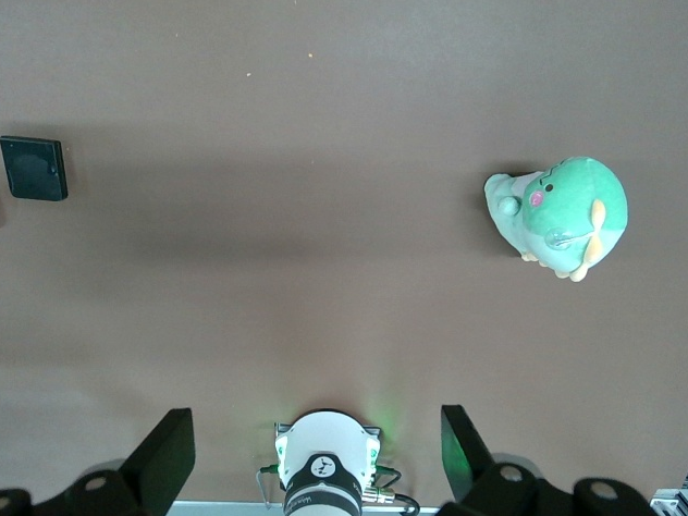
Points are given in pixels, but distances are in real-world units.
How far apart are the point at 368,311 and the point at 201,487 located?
51.0 centimetres

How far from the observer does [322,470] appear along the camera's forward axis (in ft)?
2.07

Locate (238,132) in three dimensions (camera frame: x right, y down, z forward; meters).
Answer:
(-0.142, -0.170, 0.570)

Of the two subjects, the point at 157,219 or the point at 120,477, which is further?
the point at 157,219

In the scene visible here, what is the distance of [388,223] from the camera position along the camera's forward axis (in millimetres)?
613

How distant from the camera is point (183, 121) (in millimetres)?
566

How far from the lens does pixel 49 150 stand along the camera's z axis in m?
0.57

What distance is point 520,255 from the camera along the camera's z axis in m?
0.62

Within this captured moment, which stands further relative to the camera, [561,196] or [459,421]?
[561,196]

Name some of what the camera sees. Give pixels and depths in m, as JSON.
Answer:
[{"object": "phone", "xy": [34, 169], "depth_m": 0.575}]

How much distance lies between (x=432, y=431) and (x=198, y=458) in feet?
1.45

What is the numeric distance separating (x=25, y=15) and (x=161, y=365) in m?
0.53

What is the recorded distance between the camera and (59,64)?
54.2cm

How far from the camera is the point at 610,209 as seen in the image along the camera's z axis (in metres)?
0.42

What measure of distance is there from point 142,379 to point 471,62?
28.11 inches

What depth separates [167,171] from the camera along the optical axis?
0.59m

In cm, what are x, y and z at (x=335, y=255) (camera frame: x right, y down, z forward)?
(-1.2, -0.4, 63.3)

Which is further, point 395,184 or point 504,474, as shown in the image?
point 395,184
